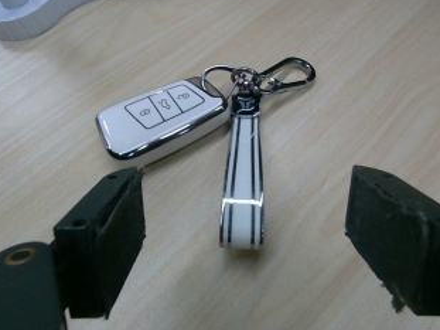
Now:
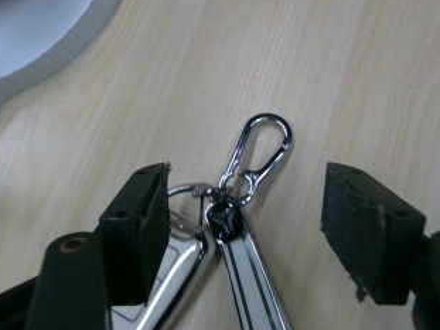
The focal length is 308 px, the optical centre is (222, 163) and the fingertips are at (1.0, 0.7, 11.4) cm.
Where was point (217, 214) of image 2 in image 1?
[240, 98]
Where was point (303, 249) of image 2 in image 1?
[291, 146]
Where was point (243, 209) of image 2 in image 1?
[260, 105]
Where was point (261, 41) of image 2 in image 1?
[317, 26]
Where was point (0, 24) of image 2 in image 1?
out of view
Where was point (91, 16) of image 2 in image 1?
out of view
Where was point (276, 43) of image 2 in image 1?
[327, 30]
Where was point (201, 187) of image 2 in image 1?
[239, 76]
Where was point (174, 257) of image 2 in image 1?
[199, 102]
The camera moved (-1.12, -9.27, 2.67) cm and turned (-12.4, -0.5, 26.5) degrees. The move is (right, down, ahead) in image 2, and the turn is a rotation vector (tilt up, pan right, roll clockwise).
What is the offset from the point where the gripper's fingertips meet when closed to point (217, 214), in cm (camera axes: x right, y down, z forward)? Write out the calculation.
In image 1: (240, 98)
Lens distortion: small
Without the rotation = (240, 98) rotated by (12.4, 0.5, -26.5) degrees = (195, 24)
Shift in y = 24 - 214 = -190 px
Pixels from centre = 24 - 163 = -139 px
Depth = (focal length × move down - pixels from centre × move ahead) / shift = (308 × (-9.27) - (-139) × 2.67) / (-190) = (-2855.16 - (-371.13)) / (-190) = -2484.03 / (-190) = 13.1 cm
Right of the camera = (x - centre x) × depth / focal length = (217 - 222) × 13.1 / 308 = -0.2 cm
Down from the camera = (y - centre y) × depth / focal length = (214 - 163) × 13.1 / 308 = 2.2 cm
Offset = (right, down, depth) - fingertips = (-0.2, 2.2, 13.1) - (1.0, 0.7, 11.4) = (-1.2, 1.5, 1.7) cm
If I closed now, would that point be between the fingertips? no
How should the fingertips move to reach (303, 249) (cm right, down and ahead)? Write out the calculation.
In image 1: (291, 146)
Lens distortion: small
Without the rotation = (291, 146) rotated by (12.4, 0.5, -26.5) degrees = (266, 48)
Shift in y = 48 - 249 = -201 px
Pixels from centre = 48 - 163 = -115 px
Depth = (focal length × move down - pixels from centre × move ahead) / shift = (308 × (-9.27) - (-115) × 2.67) / (-201) = (-2855.16 - (-307.05)) / (-201) = -2548.11 / (-201) = 12.7 cm
Right of the camera = (x - centre x) × depth / focal length = (303 - 222) × 12.7 / 308 = 3.3 cm
Down from the camera = (y - centre y) × depth / focal length = (249 - 163) × 12.7 / 308 = 3.5 cm
Offset = (right, down, depth) - fingertips = (3.3, 3.5, 12.7) - (1.0, 0.7, 11.4) = (2.3, 2.8, 1.3) cm
If I closed now, would that point be between the fingertips? no
